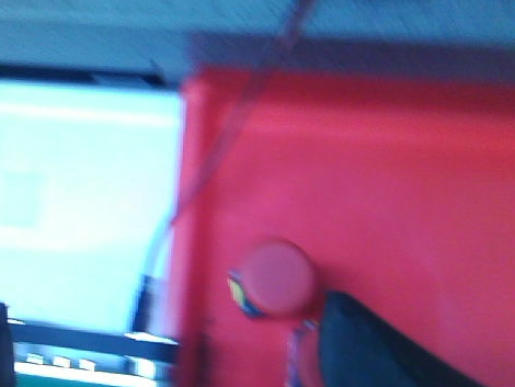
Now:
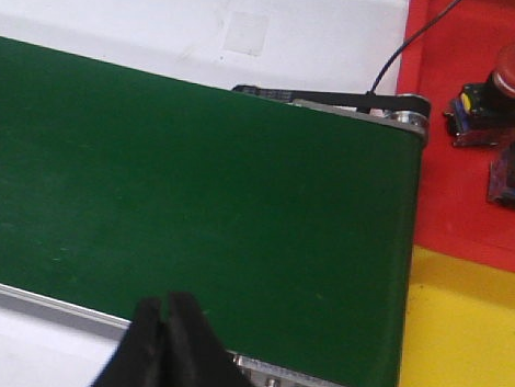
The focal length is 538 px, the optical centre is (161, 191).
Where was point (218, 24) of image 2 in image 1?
out of view
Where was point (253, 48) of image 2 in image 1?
[27, 218]
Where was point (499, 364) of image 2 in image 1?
out of view
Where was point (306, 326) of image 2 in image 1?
out of view
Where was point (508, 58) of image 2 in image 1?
[249, 268]
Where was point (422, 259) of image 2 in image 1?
out of view
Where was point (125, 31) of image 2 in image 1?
out of view
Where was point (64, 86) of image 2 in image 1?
out of view
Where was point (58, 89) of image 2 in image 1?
out of view
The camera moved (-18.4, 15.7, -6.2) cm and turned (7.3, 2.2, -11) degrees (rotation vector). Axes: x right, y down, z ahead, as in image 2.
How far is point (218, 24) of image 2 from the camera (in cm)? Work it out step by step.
Match in image 1: out of view, so can't triangulate
Estimated depth ≈ 43.3 cm
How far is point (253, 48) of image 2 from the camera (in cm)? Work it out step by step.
Match in image 1: (27, 218)
Lens distortion: small
With the camera's turn undone = (27, 218) rotated by (-7.3, -2.2, 11) degrees = (-6, 259)
Parallax in x = -6 − 253 = -259 px
Pixels from centre = -6 − 161 = -167 px
Depth = (focal length × move right − pixels from centre × move ahead) / parallax = (538 × (-18.4) − (-167) × (-6.2)) / (-259) = (-9899.2 − 1035.4) / (-259) = -10934.6 / (-259) = 42.2 cm
